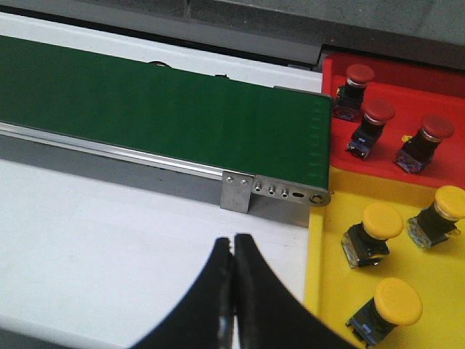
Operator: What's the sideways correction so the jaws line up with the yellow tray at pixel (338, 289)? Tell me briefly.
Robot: Estimate: 106 mm right.
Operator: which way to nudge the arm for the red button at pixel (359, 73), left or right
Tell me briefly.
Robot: My answer: right.
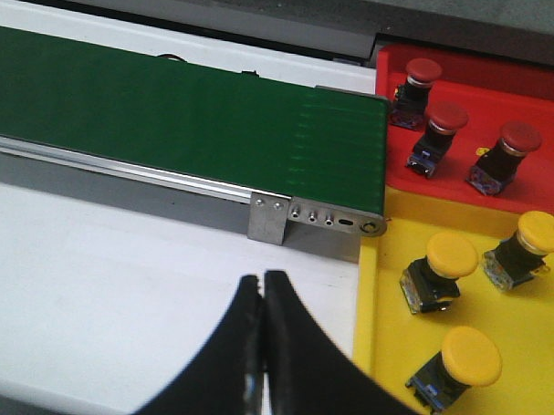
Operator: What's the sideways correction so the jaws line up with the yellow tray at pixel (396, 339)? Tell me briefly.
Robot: Estimate: 107 mm right.
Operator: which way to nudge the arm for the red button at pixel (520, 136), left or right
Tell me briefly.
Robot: My answer: right.
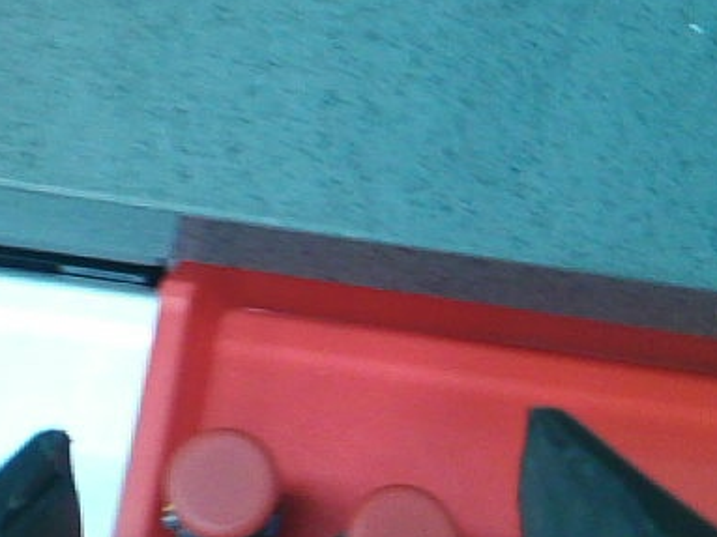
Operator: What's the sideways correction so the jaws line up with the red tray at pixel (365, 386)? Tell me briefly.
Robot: Estimate: 30 mm right.
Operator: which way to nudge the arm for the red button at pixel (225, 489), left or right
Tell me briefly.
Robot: My answer: left.
